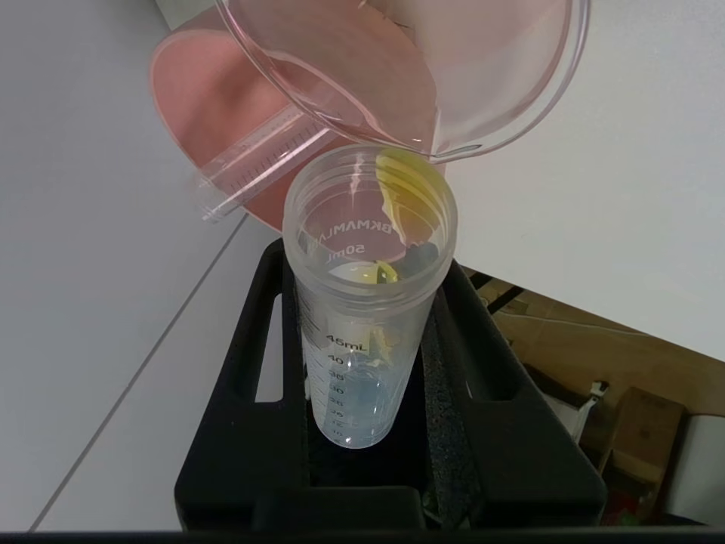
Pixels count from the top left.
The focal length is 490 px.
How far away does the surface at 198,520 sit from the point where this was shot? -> About 6.4 cm from the camera.
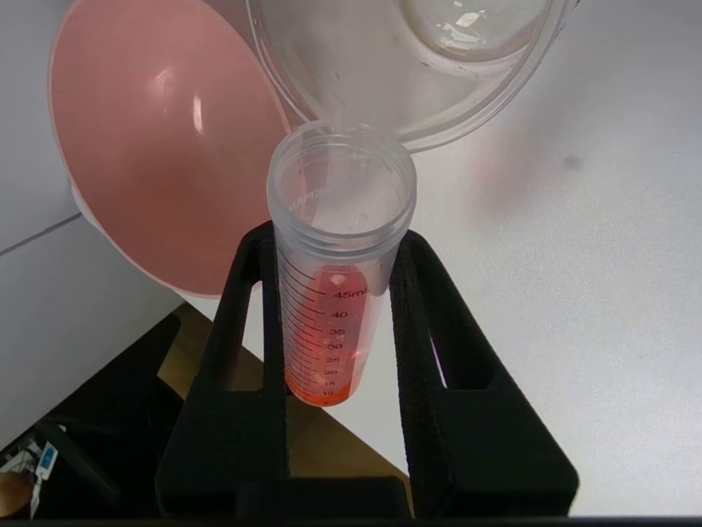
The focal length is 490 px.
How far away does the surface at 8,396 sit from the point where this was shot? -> About 48.9 cm from the camera.
